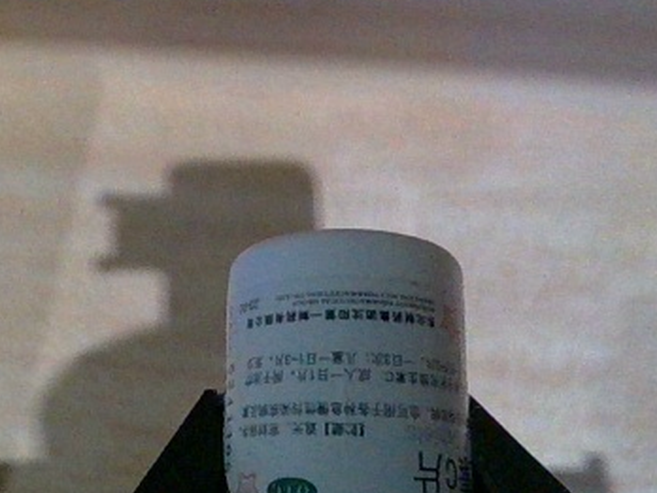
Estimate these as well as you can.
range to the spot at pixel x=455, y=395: 0.090 meters
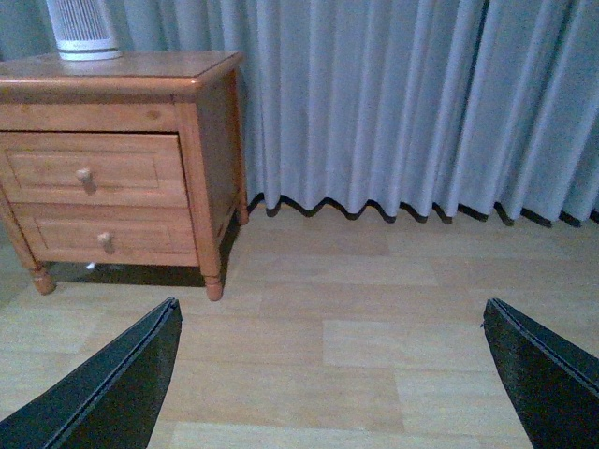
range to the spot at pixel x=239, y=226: 1.188 meters
